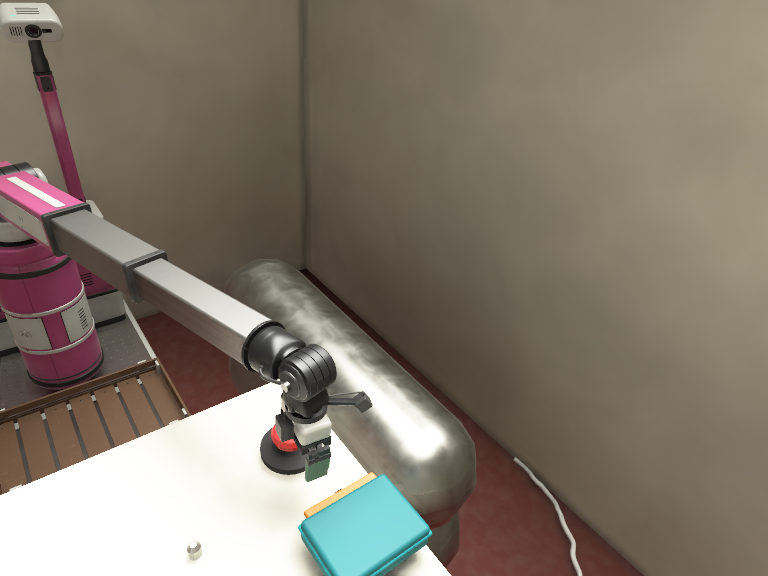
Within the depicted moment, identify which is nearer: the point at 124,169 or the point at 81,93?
the point at 81,93

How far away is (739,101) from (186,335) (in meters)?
2.182

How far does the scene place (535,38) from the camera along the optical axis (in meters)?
1.393

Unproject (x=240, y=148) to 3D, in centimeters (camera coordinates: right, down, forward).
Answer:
(-64.5, -62.7, 236.9)

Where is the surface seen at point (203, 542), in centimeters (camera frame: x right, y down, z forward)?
(-30.0, 42.3, 87.6)

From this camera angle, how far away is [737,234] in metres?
1.139

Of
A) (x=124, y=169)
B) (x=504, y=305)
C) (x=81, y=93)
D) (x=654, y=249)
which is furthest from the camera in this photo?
(x=124, y=169)

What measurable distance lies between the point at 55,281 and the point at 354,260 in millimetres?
1258

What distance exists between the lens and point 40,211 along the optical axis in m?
1.209

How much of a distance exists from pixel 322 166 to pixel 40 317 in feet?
4.401

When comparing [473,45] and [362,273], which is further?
[362,273]

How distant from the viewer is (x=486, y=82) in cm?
156.5

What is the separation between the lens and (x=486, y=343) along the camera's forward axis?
1903 mm

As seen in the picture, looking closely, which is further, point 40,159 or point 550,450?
point 40,159

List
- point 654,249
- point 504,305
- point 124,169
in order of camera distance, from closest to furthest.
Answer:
point 654,249, point 504,305, point 124,169

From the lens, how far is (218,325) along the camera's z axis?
2.884 feet

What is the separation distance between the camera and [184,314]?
94.9 centimetres

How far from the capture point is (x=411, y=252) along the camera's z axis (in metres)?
2.110

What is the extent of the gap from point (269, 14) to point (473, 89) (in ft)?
3.468

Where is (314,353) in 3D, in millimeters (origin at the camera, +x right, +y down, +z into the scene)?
(-106, 100, 805)

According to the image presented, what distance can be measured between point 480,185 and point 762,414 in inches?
38.15

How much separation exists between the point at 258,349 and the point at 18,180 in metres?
1.001

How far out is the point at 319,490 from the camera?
0.973 meters
